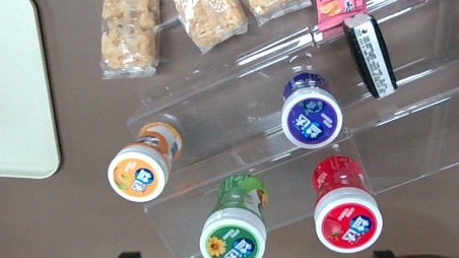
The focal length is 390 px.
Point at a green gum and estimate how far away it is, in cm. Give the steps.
Position in the image: (235, 231)
Opposite edges: (208, 215), (266, 230)
Size in pixels = √((266 − 208)² + (230 − 215)²) = 60 px
True size ≈ 5.1 cm
Distance from the camera = focal length × true size ÷ size in pixels = 390 × 5.1 ÷ 60 = 33.1 cm
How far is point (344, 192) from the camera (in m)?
0.32
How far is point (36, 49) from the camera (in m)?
0.50
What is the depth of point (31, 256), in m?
0.62
